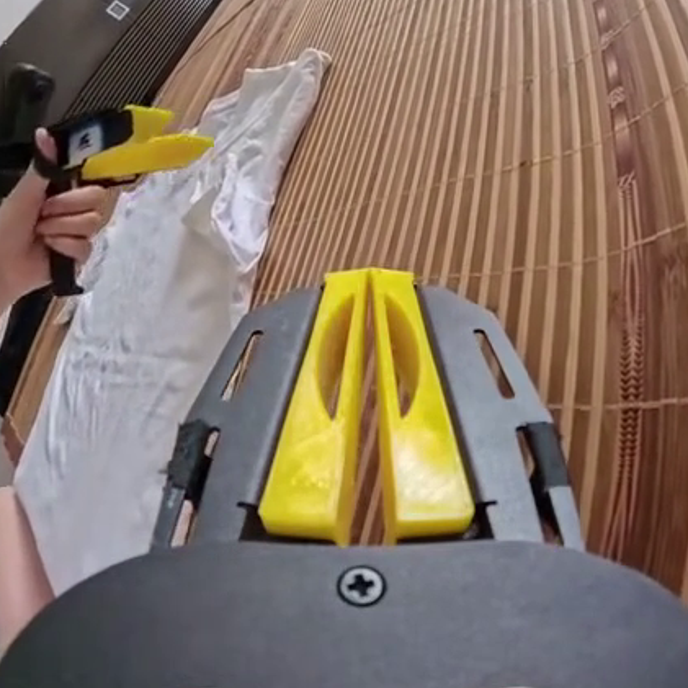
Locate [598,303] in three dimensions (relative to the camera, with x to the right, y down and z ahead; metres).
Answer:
(0.091, -0.011, 0.152)

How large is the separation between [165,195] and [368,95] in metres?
0.363

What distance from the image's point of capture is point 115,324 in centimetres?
51.2

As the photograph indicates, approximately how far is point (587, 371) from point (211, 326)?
26.5cm

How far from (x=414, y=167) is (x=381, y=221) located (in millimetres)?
38

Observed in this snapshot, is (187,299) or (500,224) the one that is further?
(187,299)

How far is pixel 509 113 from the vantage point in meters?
0.215

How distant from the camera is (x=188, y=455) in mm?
73

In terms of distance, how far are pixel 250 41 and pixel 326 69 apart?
34.8 centimetres

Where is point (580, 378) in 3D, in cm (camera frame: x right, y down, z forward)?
(8.1, 1.5, 15.0)

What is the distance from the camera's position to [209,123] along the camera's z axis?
0.534 m

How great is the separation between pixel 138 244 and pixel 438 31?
1.502 ft

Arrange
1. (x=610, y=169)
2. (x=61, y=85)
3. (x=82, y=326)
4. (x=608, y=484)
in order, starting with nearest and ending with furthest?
(x=608, y=484), (x=610, y=169), (x=82, y=326), (x=61, y=85)

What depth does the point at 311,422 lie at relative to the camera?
0.077 metres

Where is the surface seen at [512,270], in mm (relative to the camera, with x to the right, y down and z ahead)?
(72, -29, 188)

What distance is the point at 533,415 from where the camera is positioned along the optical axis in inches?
2.91

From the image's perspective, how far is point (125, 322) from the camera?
1.604ft

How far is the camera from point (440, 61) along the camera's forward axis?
0.274 meters

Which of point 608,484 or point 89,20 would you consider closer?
point 608,484

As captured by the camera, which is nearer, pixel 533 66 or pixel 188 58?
pixel 533 66

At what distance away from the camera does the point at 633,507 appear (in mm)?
119

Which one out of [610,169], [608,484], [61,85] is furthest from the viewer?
[61,85]

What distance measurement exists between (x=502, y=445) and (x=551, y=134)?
0.595ft
